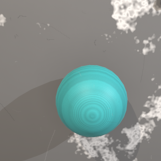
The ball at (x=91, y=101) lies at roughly 15.4 centimeters from the camera.
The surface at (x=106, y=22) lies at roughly 20.1 centimeters from the camera.
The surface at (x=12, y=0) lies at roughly 19.8 centimeters from the camera.
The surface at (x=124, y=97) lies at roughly 16.9 centimeters from the camera.
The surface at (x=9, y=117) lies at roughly 23.1 centimeters from the camera.
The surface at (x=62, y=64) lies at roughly 21.3 centimeters from the camera.
